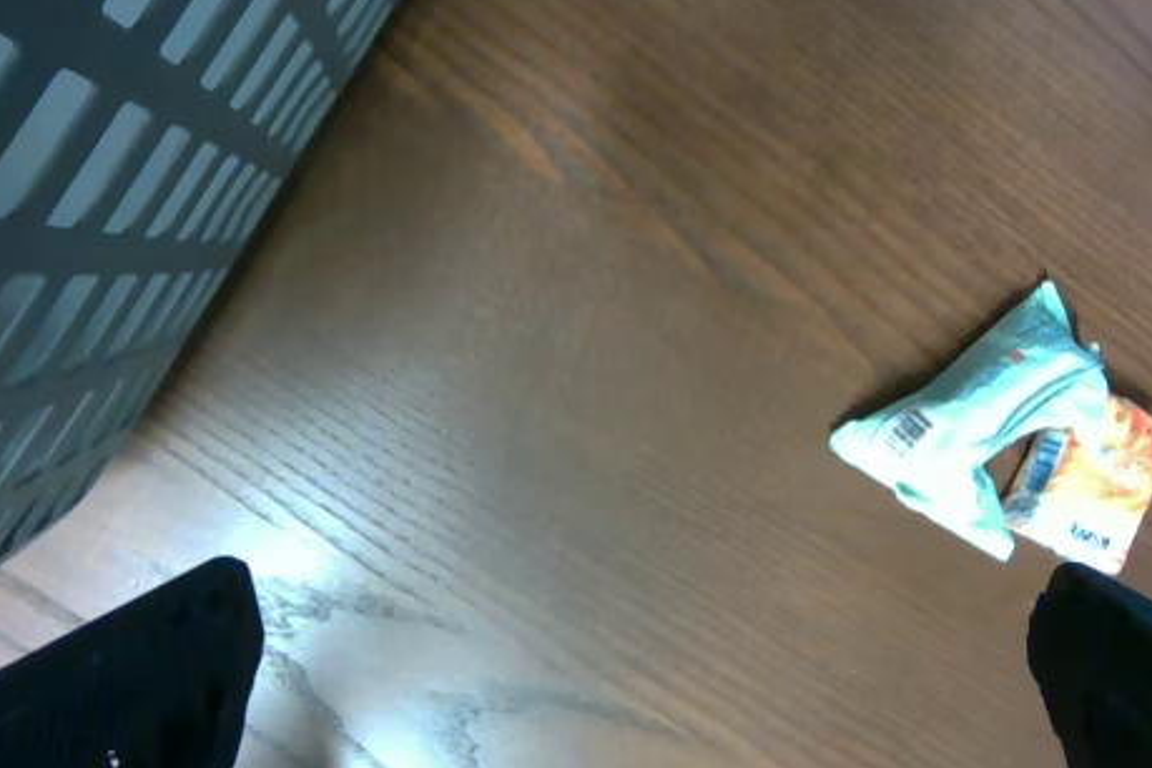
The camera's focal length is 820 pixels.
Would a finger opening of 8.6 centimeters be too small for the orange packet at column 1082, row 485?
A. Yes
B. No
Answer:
B
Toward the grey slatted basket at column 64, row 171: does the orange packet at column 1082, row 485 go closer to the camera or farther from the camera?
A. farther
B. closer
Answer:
B
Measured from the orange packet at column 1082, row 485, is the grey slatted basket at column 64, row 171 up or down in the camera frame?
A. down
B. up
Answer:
B
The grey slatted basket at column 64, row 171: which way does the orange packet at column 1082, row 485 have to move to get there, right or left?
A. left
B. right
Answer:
A
